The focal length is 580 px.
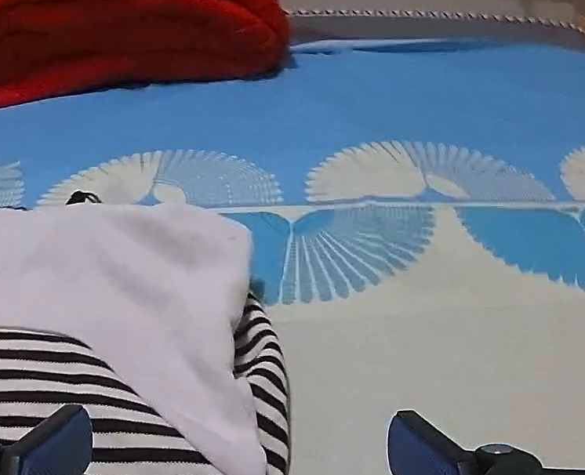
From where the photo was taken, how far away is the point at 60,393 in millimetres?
284

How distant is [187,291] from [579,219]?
0.411 metres

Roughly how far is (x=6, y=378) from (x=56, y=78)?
0.769 meters

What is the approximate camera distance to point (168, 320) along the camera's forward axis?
35.4 cm

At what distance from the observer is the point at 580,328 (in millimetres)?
416

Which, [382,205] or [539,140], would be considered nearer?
[382,205]

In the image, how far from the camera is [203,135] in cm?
76.4

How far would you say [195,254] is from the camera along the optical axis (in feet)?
1.323

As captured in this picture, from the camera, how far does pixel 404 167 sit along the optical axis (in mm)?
659

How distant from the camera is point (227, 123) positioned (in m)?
0.796

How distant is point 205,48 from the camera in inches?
36.42

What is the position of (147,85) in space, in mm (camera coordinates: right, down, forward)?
(-243, -263, 963)

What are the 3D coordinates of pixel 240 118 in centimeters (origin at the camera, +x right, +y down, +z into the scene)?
(-7.1, -16.6, 81.0)

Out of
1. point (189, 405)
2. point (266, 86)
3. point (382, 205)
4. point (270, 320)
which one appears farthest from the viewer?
point (266, 86)

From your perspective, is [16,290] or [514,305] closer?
[16,290]

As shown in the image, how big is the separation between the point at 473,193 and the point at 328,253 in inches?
7.78

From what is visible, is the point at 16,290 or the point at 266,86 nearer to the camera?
the point at 16,290

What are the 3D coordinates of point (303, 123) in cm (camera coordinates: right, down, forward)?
(1.5, -15.3, 78.4)

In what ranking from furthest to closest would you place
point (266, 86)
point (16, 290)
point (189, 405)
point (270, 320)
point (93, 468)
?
1. point (266, 86)
2. point (270, 320)
3. point (16, 290)
4. point (189, 405)
5. point (93, 468)

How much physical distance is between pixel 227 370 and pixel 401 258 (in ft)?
0.741

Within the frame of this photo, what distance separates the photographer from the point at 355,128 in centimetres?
76.1

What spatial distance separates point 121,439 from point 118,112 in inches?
26.49

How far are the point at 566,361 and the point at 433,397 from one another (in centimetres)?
11.1
